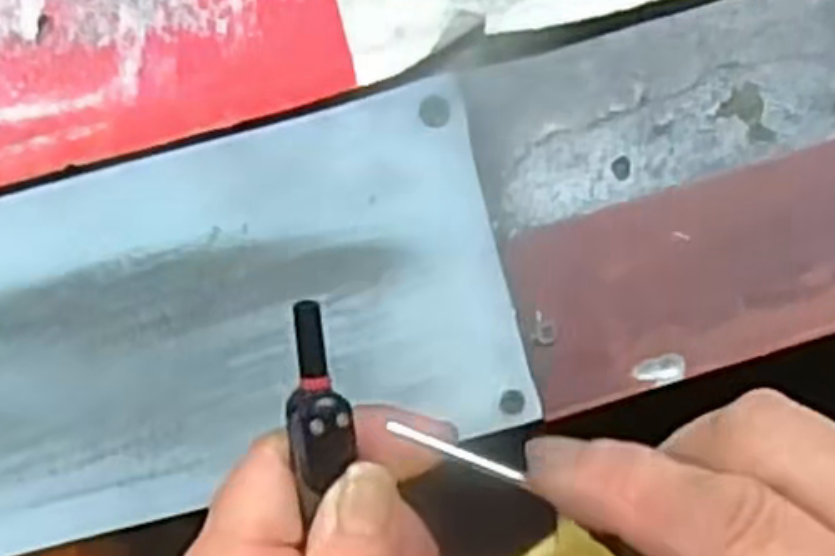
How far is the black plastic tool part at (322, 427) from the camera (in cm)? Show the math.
Opposite edges: (300, 300), (328, 492)
Physical span ≈ 4.4 cm
Span in pixels = √((328 - 300)² + (492 - 300)²) = 194 px
Focal length ≈ 1130 px
Distance from the camera = focal length × physical span / span in pixels = 1130 × 4.4 / 194 = 25.6 cm
